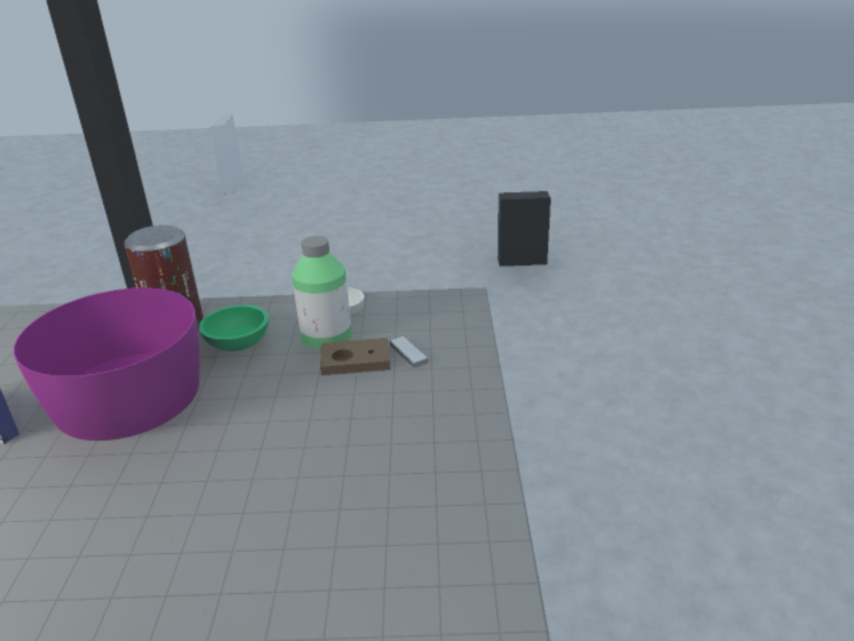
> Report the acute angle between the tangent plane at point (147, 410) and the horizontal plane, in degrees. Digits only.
80
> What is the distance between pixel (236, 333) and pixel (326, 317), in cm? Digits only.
12.5
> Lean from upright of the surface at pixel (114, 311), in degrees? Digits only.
5
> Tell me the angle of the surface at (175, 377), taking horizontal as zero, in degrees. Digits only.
83
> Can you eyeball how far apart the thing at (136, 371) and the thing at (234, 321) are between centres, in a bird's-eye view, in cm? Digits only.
14.0
